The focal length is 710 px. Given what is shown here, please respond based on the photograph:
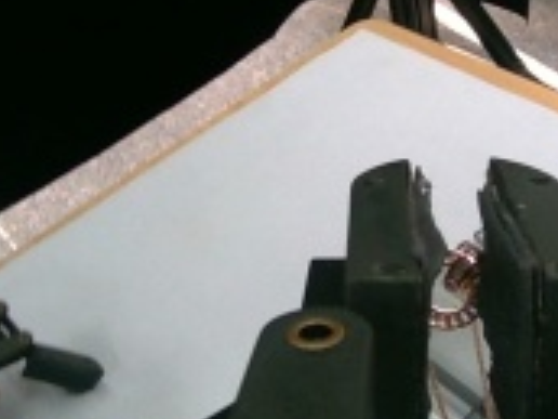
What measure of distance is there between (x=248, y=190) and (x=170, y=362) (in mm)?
143

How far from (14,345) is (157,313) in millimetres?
86

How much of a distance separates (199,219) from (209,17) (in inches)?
40.76

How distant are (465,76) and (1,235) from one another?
1.212 metres

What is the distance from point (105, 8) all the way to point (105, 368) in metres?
1.011

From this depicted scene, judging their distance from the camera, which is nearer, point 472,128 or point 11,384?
point 11,384

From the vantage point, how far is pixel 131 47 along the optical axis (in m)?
1.397

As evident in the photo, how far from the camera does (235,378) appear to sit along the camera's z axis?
41.8cm

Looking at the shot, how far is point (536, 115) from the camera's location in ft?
1.651

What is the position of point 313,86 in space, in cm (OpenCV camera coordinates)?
(3.1, -10.4, 59.6)

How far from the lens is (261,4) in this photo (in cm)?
153.2

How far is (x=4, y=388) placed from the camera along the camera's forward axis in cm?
45.8

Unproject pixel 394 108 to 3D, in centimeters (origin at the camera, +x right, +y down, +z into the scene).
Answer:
(9.2, -8.0, 55.0)

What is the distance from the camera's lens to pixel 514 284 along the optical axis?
0.080 m

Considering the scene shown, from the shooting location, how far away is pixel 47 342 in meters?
0.476

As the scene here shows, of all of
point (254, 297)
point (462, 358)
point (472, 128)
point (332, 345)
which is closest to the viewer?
point (332, 345)

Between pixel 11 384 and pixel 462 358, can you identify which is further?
pixel 11 384

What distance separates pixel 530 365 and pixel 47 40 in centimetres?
132.3

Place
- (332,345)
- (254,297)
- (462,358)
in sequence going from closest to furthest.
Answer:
(332,345) < (462,358) < (254,297)

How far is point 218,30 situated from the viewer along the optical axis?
150.2 centimetres

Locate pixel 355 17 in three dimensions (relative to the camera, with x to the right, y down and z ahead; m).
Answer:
(0.179, -0.441, 1.603)

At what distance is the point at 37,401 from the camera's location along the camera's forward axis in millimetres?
445

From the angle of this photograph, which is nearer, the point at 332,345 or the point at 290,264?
the point at 332,345
